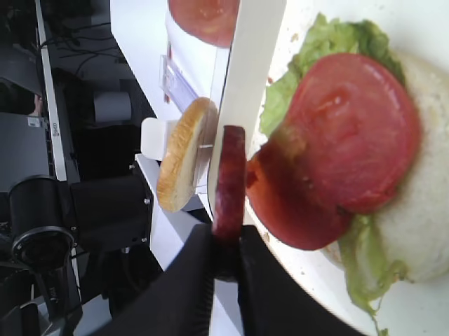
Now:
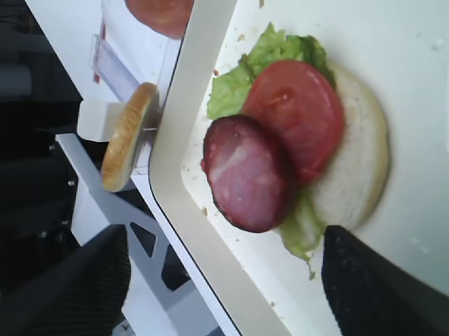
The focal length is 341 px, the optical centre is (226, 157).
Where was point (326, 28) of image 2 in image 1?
[393, 9]
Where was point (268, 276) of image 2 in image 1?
hidden
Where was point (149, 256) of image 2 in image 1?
hidden
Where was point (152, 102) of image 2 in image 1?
[207, 117]
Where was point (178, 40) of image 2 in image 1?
[227, 49]
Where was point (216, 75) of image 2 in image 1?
[270, 83]
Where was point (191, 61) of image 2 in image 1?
[241, 71]
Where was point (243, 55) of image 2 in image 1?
[294, 57]
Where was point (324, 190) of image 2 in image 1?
[400, 219]
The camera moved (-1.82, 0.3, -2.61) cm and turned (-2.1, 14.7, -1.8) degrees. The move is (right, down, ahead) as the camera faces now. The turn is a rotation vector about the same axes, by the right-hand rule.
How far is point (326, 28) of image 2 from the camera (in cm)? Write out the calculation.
In image 1: (393, 9)
Lens distortion: small
Without the rotation = (393, 9) rotated by (2.1, -14.7, 1.8) degrees = (301, 11)
Parallax in x = 301 − 326 = -25 px
Pixels from centre = 301 − 226 = 75 px
Depth = (focal length × move right − pixels from centre × move ahead) / parallax = (341 × (-1.82) − 75 × (-2.61)) / (-25) = (-620.62 − (-195.75)) / (-25) = -424.87 / (-25) = 17.0 cm
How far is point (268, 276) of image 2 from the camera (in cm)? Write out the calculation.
In image 1: hidden, so can't triangulate
Depth by eye ≈ 21.9 cm
